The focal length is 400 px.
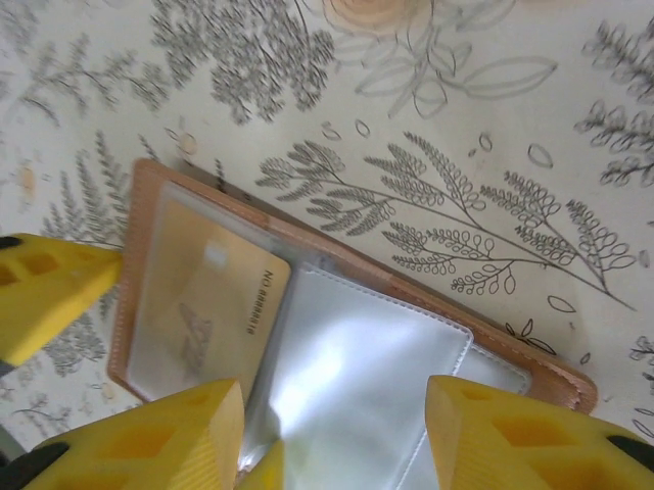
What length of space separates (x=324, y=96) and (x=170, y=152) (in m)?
0.072

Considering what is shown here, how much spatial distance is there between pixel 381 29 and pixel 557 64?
4.6 centimetres

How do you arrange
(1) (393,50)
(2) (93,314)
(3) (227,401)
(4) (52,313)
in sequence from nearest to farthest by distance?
(3) (227,401) → (1) (393,50) → (4) (52,313) → (2) (93,314)

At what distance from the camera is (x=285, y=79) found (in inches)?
4.96

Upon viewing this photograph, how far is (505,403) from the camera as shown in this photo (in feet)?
0.245

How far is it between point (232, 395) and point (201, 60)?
0.116 metres

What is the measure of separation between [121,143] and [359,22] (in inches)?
4.56

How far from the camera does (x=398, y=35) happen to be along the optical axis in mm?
107

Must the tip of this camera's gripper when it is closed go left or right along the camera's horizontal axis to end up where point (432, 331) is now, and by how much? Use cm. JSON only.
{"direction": "right", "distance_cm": 2.7}

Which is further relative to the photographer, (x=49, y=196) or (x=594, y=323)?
(x=49, y=196)

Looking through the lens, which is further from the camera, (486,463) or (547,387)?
(547,387)

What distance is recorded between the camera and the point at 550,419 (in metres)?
0.070

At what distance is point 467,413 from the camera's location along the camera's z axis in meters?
0.071

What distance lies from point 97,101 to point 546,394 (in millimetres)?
201

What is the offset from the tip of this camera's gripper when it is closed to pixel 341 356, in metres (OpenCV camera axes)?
(0.002, -0.001, 0.031)

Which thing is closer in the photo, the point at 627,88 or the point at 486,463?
the point at 486,463

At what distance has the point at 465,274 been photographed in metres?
0.109

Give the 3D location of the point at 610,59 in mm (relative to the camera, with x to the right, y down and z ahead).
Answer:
(61, -40, 86)

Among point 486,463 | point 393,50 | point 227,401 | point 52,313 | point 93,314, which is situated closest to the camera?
point 486,463

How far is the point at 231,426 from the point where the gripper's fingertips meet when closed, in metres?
0.024

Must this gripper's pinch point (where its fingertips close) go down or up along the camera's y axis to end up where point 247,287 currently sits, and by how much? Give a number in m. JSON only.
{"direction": "up", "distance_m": 0.021}

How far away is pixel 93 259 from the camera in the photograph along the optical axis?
0.508 ft

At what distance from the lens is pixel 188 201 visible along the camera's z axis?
140 millimetres

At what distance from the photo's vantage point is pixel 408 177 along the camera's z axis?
0.368ft

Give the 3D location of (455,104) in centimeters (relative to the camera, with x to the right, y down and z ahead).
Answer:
(3.2, -3.6, 10.3)

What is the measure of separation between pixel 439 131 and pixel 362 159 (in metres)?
0.024

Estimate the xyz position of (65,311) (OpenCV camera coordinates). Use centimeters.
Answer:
(-10.7, 2.7, 16.0)
